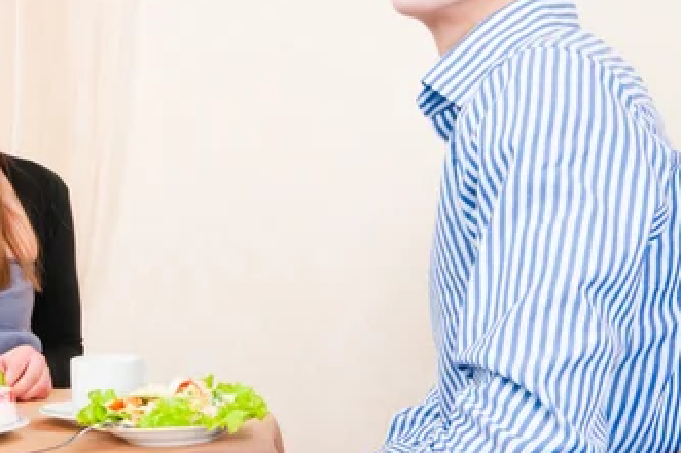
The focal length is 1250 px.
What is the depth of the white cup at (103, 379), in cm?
173.4
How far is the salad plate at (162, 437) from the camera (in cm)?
160.3
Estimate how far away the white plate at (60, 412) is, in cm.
176.7
